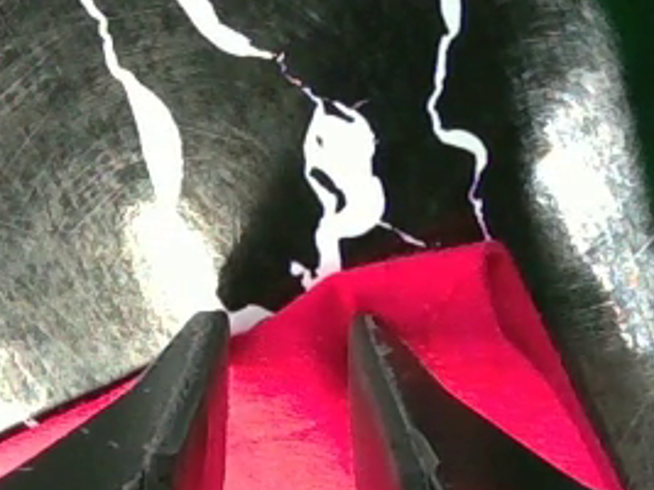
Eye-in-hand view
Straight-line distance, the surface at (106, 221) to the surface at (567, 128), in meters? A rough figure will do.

I'd say 0.07 meters.

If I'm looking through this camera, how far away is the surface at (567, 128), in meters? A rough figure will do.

Depth: 0.14 meters.

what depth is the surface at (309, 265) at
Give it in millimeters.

It's roughly 151 millimeters from the lens.

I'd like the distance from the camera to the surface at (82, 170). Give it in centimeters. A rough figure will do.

Looks like 15 centimeters.

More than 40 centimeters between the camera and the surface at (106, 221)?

no

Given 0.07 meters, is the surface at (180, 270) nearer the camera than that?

no

